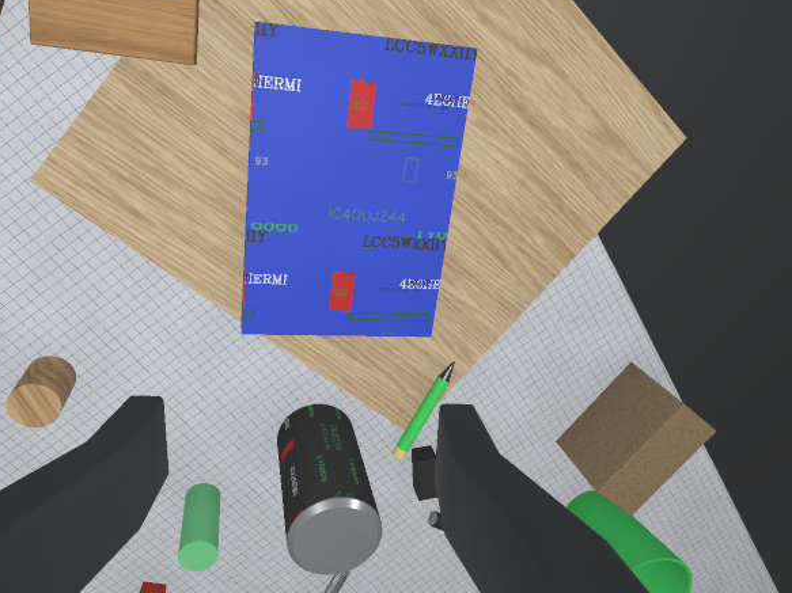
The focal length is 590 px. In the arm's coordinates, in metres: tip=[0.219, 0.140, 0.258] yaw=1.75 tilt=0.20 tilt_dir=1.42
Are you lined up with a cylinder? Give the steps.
Cylinder: at (41, 392)
Where the gripper would land: (261, 189)
Gap right in the picture ~ -0.157 m
Gap up in the picture ~ -0.136 m
Picture right, in the arm's axes = (cos(yaw), sin(yaw)) = (cos(1.75), sin(1.75)) = (-0.178, 0.984)
Picture up, in the arm's axes = (-sin(yaw), cos(yaw)) = (-0.984, -0.178)
Move = gap right * picture right + gap up * picture up = -0.157 * (-0.178, 0.984) + (-0.136) * (-0.984, -0.178) = (0.162, -0.130) m
Target = tip + move = (0.219, 0.140) + (0.162, -0.130) = (0.381, 0.010) m
Length of the move = sqrt(0.162**2 + (-0.130)**2) = 0.208 m
Lined up (within 0.02 m)? 0.208 >= 0.02, so no
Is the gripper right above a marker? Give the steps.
Marker: at (423, 413)
Where the gripper would land: (261, 189)
Gap right in the picture ~ 0.132 m
Gap up in the picture ~ -0.202 m
Picture right, in the arm's axes = (cos(yaw), sin(yaw)) = (cos(1.75), sin(1.75)) = (-0.178, 0.984)
Picture up, in the arm's axes = (-sin(yaw), cos(yaw)) = (-0.984, -0.178)
Move = gap right * picture right + gap up * picture up = 0.132 * (-0.178, 0.984) + (-0.202) * (-0.984, -0.178) = (0.175, 0.166) m
Target = tip + move = (0.219, 0.140) + (0.175, 0.166) = (0.394, 0.306) m
Length of the move = sqrt(0.175**2 + 0.166**2) = 0.241 m
Lined up (within 0.02 m)? 0.241 >= 0.02, so no
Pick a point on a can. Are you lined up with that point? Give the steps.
Can: at (325, 491)
Where the gripper would land: (261, 189)
Gap right in the picture ~ 0.033 m
Gap up in the picture ~ -0.188 m
Picture right, in the arm's axes = (cos(yaw), sin(yaw)) = (cos(1.75), sin(1.75)) = (-0.178, 0.984)
Picture up, in the arm's axes = (-sin(yaw), cos(yaw)) = (-0.984, -0.178)
Move = gap right * picture right + gap up * picture up = 0.033 * (-0.178, 0.984) + (-0.188) * (-0.984, -0.178) = (0.179, 0.066) m
Target = tip + move = (0.219, 0.140) + (0.179, 0.066) = (0.398, 0.206) m
Length of the move = sqrt(0.179**2 + 0.066**2) = 0.191 m
Lined up (within 0.02 m)? 0.191 >= 0.02, so no
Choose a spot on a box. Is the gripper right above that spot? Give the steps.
Box: at (633, 438)
Where the gripper would land: (261, 189)
Gap right in the picture ~ 0.303 m
Gap up in the picture ~ -0.211 m
Picture right, in the arm's axes = (cos(yaw), sin(yaw)) = (cos(1.75), sin(1.75)) = (-0.178, 0.984)
Picture up, in the arm's axes = (-sin(yaw), cos(yaw)) = (-0.984, -0.178)
Move = gap right * picture right + gap up * picture up = 0.303 * (-0.178, 0.984) + (-0.211) * (-0.984, -0.178) = (0.154, 0.336) m
Target = tip + move = (0.219, 0.140) + (0.154, 0.336) = (0.373, 0.476) m
Length of the move = sqrt(0.154**2 + 0.336**2) = 0.370 m
Lined up (within 0.02 m)? 0.370 >= 0.02, so no
